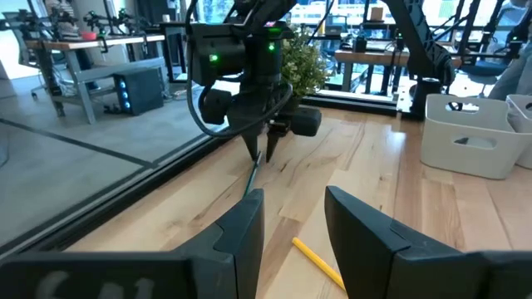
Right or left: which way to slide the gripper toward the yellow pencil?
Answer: right
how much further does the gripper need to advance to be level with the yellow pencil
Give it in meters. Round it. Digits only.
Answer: 0.12
